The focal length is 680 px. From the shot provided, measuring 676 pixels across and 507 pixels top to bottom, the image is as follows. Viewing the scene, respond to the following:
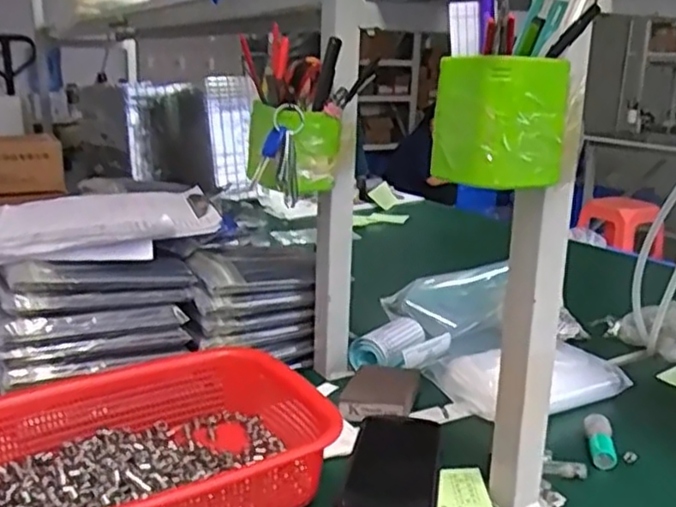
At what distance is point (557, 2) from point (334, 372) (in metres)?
0.528

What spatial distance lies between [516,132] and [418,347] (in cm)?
43.9

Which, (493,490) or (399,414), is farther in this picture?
(399,414)

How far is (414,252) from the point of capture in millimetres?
2081

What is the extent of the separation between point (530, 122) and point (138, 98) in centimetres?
189.1

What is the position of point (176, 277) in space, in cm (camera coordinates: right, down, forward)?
(-17.8, 2.6, 75.8)

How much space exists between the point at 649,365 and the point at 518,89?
579 millimetres

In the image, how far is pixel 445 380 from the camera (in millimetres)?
773

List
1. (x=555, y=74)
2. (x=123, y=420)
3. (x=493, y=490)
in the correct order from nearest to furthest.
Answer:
(x=555, y=74) < (x=493, y=490) < (x=123, y=420)

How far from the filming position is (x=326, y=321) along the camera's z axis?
81.9 cm

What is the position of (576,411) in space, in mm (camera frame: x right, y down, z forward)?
(259, 172, 745)

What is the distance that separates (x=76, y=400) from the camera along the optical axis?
0.626m

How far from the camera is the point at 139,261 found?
73.4 centimetres

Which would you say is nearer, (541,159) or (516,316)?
(541,159)

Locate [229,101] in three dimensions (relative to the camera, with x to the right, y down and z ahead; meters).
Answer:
(-0.313, -0.438, 1.970)

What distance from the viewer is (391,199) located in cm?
199.2

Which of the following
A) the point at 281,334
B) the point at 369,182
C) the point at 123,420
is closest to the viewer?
the point at 123,420

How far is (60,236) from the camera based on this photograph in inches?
29.07

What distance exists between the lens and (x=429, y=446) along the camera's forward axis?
25.19 inches

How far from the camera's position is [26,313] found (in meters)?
0.676

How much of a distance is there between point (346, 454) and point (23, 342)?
1.105 feet

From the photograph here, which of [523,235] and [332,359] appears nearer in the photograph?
[523,235]

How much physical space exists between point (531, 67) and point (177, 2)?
1.117 meters
